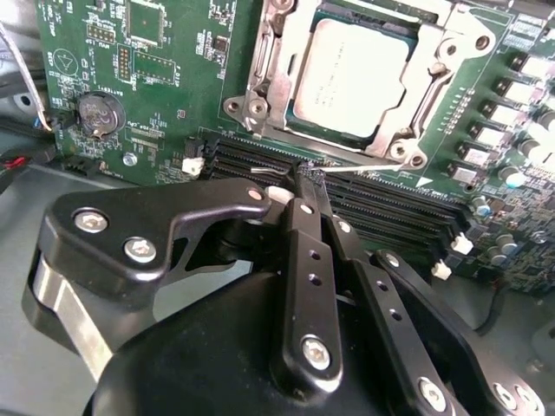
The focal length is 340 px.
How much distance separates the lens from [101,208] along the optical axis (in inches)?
3.06

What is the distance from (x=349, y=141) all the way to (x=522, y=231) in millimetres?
110

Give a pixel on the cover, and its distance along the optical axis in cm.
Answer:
(275, 78), 14.9 cm

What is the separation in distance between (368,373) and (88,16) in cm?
17.8

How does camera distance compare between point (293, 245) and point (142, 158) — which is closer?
point (293, 245)

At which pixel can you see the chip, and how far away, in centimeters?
(351, 74), 14.3 centimeters

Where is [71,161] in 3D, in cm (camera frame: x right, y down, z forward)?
(-11.7, -2.5, 19.4)

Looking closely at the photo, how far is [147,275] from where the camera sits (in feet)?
0.22

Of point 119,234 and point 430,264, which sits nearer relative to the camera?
point 119,234

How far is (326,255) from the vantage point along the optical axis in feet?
0.32

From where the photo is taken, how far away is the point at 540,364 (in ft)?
0.55

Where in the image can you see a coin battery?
(97, 113)

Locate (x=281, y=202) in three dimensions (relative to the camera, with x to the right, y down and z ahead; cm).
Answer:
(0.2, -0.1, 12.6)

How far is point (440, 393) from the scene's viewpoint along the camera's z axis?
2.62 inches

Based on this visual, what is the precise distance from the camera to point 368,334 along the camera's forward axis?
8.2cm

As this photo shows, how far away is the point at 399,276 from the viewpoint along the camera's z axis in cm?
11.0

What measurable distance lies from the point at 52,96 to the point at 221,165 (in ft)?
0.31

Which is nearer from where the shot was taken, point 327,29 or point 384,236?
point 327,29

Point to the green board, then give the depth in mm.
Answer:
[173, 78], 163 mm

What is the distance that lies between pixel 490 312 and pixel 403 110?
4.74 inches

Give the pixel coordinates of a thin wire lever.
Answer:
(374, 167)

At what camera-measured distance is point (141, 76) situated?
0.17 m
